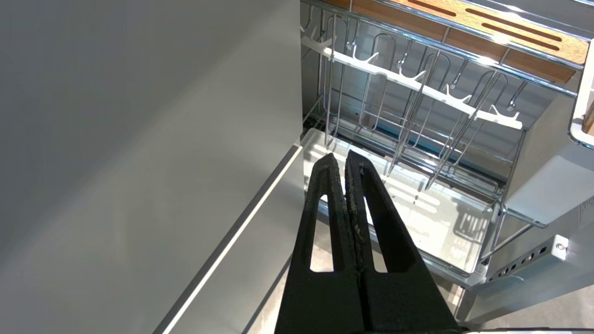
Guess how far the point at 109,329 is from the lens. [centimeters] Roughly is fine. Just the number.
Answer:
30
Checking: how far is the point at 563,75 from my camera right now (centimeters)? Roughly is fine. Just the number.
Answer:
38
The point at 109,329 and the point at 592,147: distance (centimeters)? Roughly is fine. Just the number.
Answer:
46
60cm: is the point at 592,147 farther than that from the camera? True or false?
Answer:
False.
